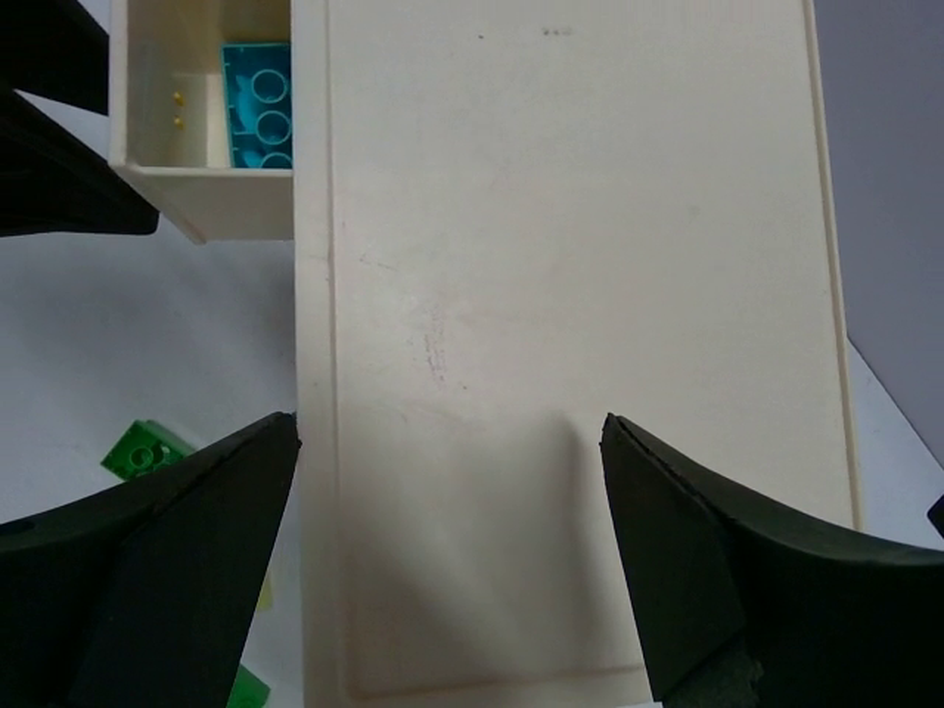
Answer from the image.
Q1. If we cropped this photo down to only its left half, would the cyan brick seen at 263,103 still be in it?
A1. yes

Q2. Looking at a transparency of this image from the side where it reads correctly, is the open drawer seen at 207,199 to the right or left?
A2. left

